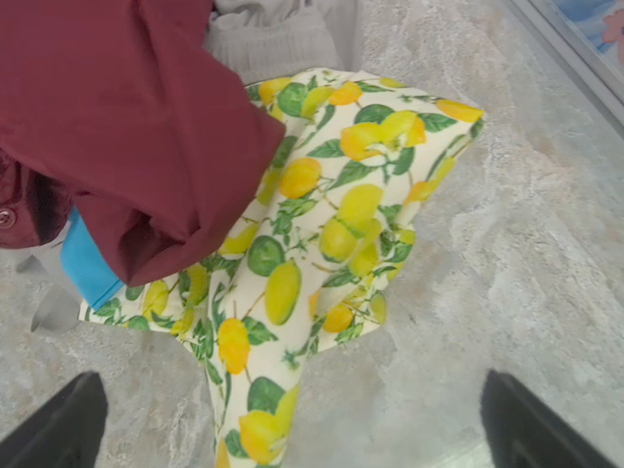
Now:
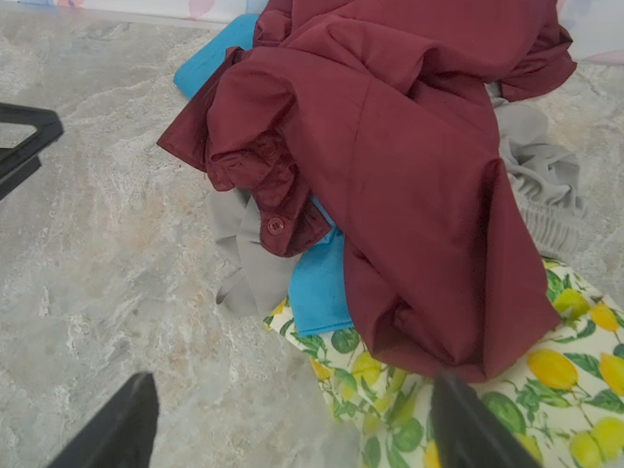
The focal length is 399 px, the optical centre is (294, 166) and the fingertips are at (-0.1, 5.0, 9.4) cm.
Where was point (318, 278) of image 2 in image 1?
[81, 242]
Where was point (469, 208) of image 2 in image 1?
[146, 67]
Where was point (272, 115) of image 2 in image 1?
out of view
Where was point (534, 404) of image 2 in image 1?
[288, 224]
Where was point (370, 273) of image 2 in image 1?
[100, 203]
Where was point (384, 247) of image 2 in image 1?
[84, 168]
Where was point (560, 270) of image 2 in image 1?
[305, 76]
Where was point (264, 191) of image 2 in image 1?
out of view
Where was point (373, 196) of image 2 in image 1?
[51, 121]
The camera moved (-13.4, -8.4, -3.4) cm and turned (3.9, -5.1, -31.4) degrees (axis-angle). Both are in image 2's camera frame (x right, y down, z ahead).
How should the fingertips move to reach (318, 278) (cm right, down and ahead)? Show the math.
Match in image 1: (81, 242)
Lens distortion: small
With the camera's turn undone = (81, 242) rotated by (-3.9, 5.1, 31.4) degrees = (107, 156)
Shift in x = 107 - 318 = -211 px
Pixels from centre = 107 - 294 = -187 px
Depth = (focal length * move right - pixels from centre * move ahead) / shift = (399 * (-13.4) - (-187) * (-3.4)) / (-211) = (-5346.6 - 635.8) / (-211) = -5982.4 / (-211) = 28.4 cm
Right of the camera: about 1.7 cm
Down from the camera: about 7.5 cm
From the fingertips = (right, down, depth) - fingertips = (1.7, 7.5, 28.4) - (-0.1, 5.0, 9.4) = (1.8, 2.5, 19.0) cm
Between the fingers? no
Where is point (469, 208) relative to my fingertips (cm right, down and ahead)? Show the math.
Match in image 1: (146, 67)
Lens distortion: small
With the camera's turn undone = (146, 67) rotated by (-3.9, 5.1, 31.4) degrees = (248, 46)
Shift in x = 248 - 469 = -221 px
Pixels from centre = 248 - 294 = -46 px
Depth = (focal length * move right - pixels from centre * move ahead) / shift = (399 * (-13.4) - (-46) * (-3.4)) / (-221) = (-5346.6 - 156.4) / (-221) = -5503 / (-221) = 24.9 cm
Right of the camera = (x - centre x) * depth / focal length = (469 - 294) * 24.9 / 399 = 10.9 cm
Down from the camera = (y - centre y) * depth / focal length = (208 - 166) * 24.9 / 399 = 2.6 cm
From the fingertips = (right, down, depth) - fingertips = (10.9, 2.6, 24.9) - (-0.1, 5.0, 9.4) = (11.0, -2.4, 15.5) cm
Between the fingers? no
